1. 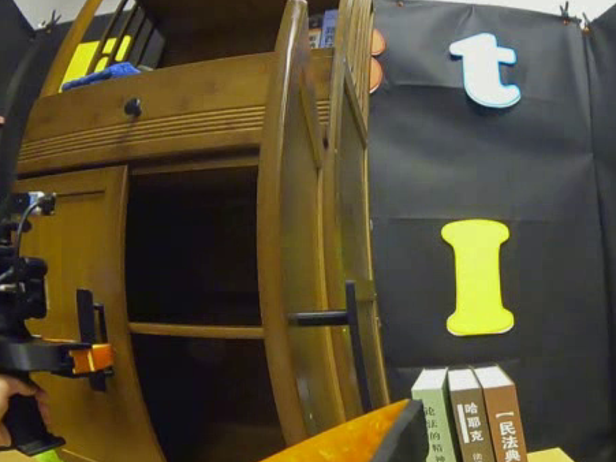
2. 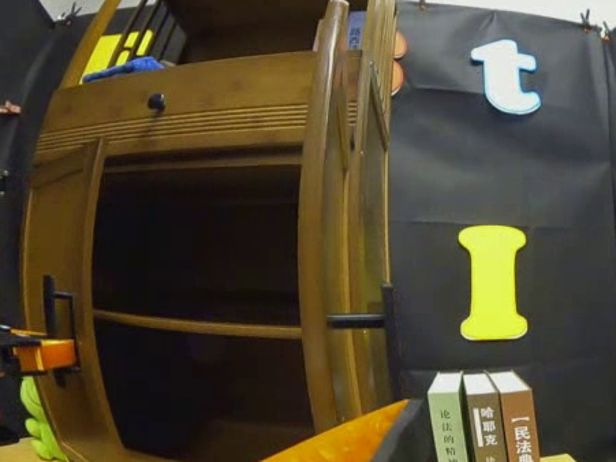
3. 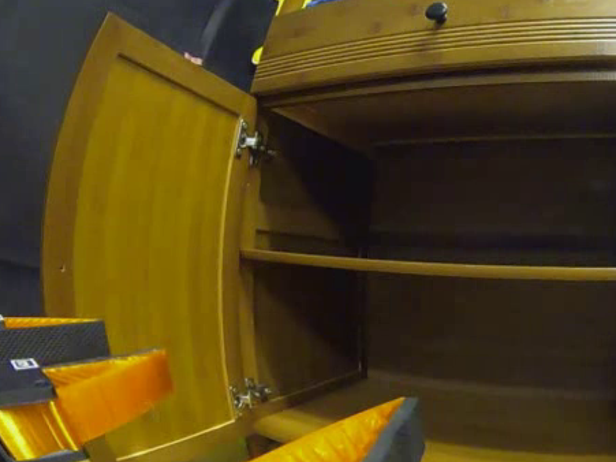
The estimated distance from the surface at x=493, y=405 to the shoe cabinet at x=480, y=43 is 0.69 metres.
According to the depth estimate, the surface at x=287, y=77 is 0.57 metres from the camera.
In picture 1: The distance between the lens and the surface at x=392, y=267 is 1.08 metres.
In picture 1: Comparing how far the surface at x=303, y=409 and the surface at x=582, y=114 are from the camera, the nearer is the surface at x=303, y=409.
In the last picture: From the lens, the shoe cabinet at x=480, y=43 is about 0.41 metres away.
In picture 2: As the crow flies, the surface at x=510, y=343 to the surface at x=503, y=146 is 0.60 metres.
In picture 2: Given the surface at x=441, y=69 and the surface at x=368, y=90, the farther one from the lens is the surface at x=441, y=69.
